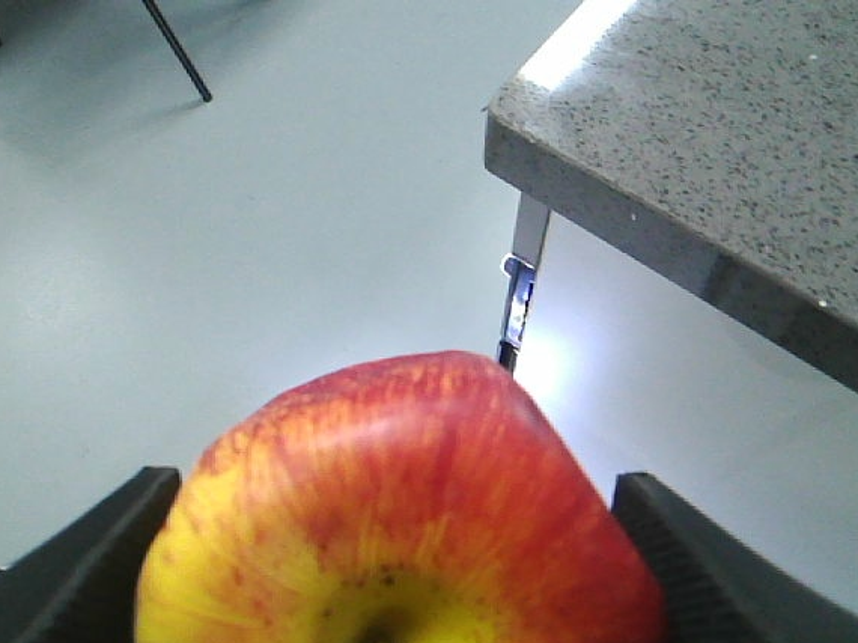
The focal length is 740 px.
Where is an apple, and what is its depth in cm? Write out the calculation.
Position in the image: (392, 548)
Endpoints: (158, 537), (625, 537)
Size in pixels = 625 - 158 = 467 px
Physical size ≈ 5.7 cm
Distance = focal length · physical size / size in pixels = 740 · 5.7 / 467 = 9.0 cm
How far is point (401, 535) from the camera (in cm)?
8.7
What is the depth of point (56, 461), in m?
1.19
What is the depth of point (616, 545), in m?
0.09
